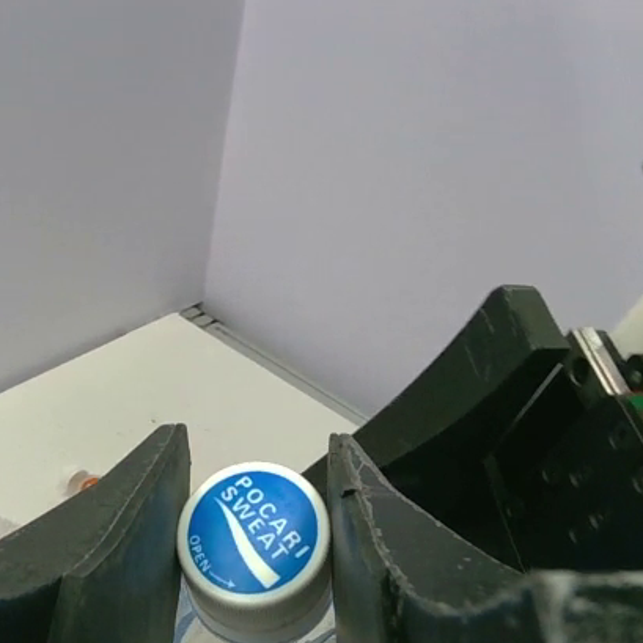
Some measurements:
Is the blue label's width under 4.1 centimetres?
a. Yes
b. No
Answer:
a
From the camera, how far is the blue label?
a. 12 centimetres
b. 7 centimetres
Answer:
a
